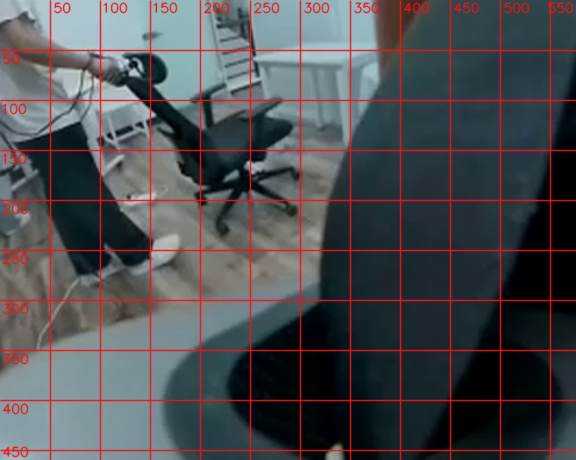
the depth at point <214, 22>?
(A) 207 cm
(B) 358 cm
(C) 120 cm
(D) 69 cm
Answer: B
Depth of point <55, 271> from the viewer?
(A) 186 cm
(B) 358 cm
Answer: A
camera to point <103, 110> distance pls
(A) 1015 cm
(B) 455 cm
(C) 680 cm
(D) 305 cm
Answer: D
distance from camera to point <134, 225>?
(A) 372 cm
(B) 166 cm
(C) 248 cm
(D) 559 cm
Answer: B
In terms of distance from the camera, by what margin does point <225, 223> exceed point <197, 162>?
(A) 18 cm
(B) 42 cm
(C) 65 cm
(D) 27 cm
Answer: B
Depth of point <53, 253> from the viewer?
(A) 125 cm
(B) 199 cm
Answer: B
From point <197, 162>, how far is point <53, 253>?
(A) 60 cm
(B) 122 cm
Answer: B
